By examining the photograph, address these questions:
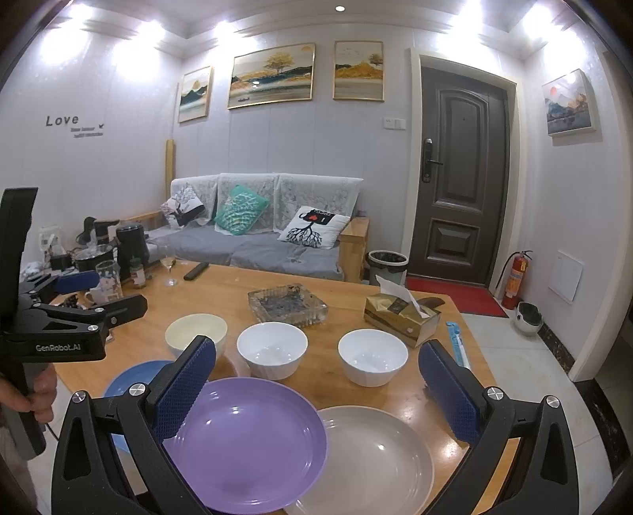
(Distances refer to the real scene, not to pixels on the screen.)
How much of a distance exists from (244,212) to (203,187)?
0.613 m

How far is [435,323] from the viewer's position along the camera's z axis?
525 mm

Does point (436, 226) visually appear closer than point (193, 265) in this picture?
No

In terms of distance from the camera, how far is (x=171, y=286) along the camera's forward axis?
2.341 ft

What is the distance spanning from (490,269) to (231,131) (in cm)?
287.2

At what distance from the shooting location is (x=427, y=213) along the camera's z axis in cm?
200.9

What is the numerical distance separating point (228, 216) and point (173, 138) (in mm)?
1352

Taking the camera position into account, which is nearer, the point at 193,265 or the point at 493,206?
the point at 193,265

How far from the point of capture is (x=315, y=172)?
191.6cm

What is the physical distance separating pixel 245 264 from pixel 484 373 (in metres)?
1.256

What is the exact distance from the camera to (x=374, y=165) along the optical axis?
1.789 m

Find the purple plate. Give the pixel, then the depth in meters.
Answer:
(245, 440), 0.263 meters

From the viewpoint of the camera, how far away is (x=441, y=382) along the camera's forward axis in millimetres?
83

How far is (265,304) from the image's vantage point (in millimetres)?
632

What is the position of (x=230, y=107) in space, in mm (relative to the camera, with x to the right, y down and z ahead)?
(-809, -1551, 1853)

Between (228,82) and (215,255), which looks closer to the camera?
(215,255)

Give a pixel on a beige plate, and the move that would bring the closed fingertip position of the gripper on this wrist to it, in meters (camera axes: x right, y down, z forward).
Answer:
(376, 456), offset (0.082, 0.217, 0.125)

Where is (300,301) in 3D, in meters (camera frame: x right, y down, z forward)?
(-0.039, 0.085, 0.660)

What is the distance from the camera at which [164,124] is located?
1924mm
